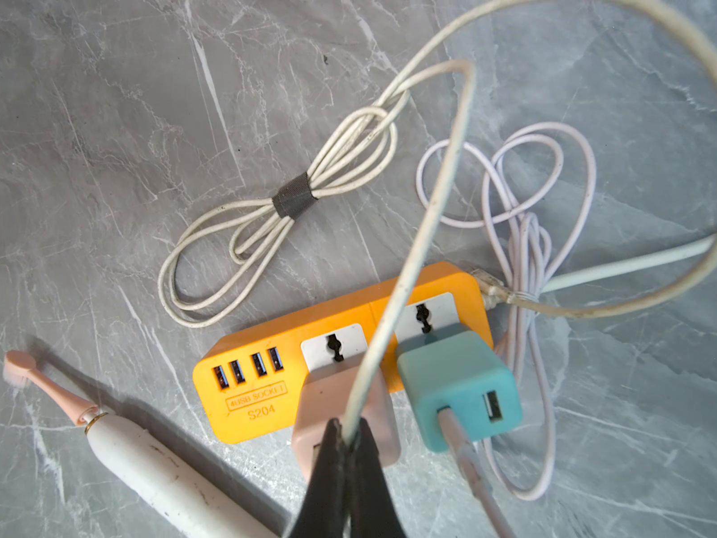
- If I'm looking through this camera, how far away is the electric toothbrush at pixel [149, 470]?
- I'd estimate 17.7 cm.
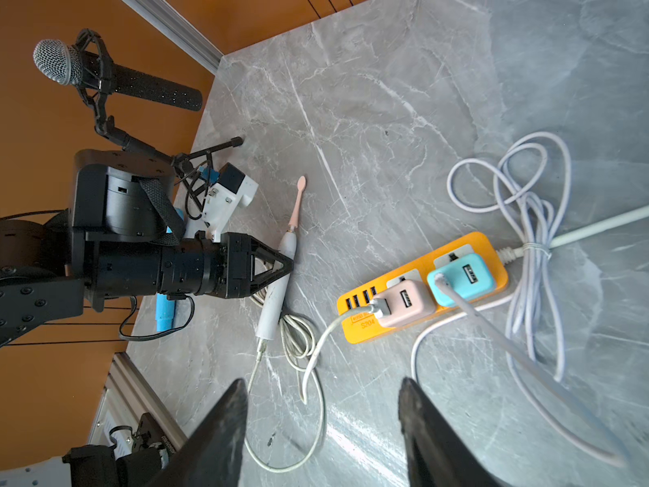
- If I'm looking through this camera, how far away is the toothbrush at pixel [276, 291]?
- I'd estimate 37.4 cm.
